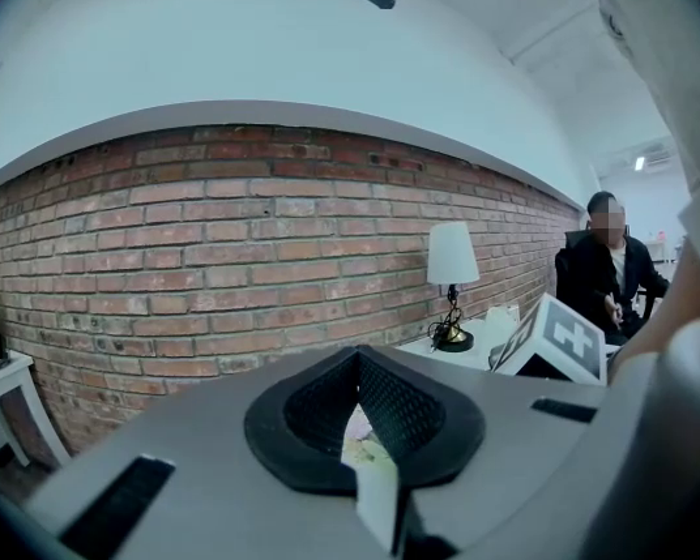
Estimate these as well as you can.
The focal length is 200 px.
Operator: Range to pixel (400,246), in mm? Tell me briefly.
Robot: 620 mm from the camera.
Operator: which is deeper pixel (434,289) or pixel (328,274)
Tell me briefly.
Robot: It would be pixel (434,289).
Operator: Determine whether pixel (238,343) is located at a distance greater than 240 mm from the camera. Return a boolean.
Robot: true
